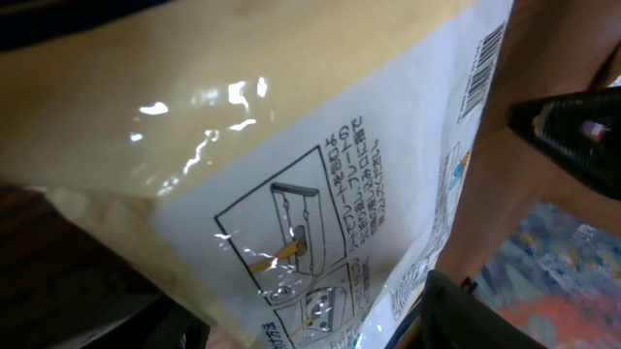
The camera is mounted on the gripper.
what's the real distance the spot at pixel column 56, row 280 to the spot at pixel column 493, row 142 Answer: 27.1 cm
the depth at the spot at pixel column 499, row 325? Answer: 6.7 cm
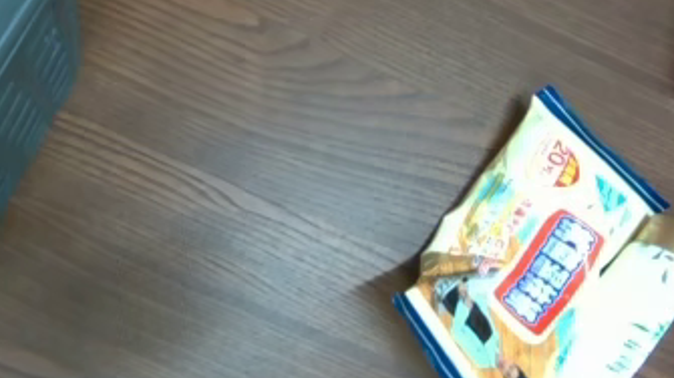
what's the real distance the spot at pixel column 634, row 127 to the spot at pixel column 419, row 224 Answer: 19.2 cm
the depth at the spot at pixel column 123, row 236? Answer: 44.0 cm
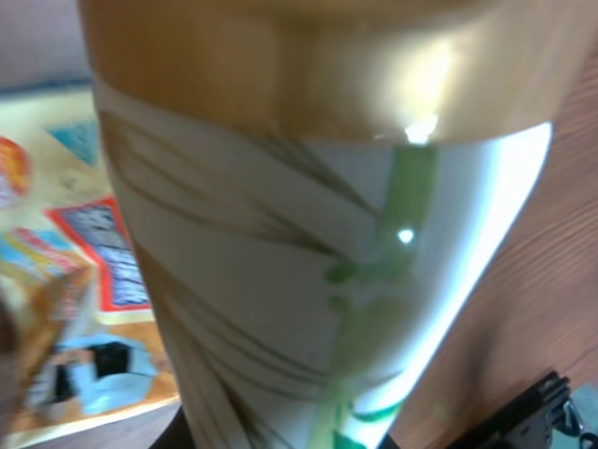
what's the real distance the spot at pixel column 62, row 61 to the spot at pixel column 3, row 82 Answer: 3.6 cm
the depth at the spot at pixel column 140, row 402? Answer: 29.1 cm
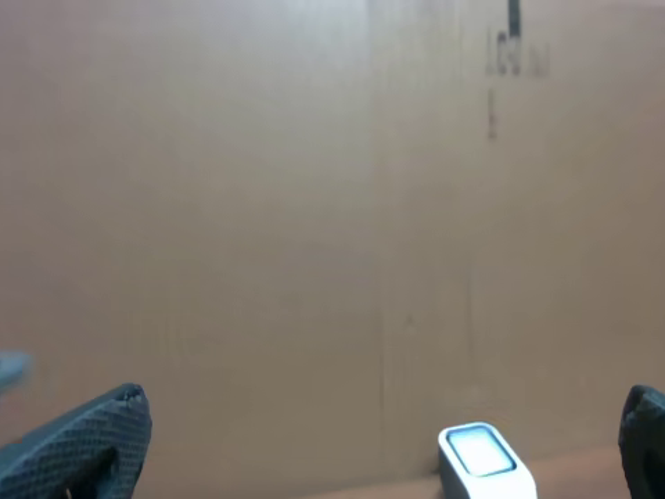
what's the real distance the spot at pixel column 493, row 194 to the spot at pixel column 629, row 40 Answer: 36.4 cm
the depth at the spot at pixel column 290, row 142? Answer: 63.4 cm
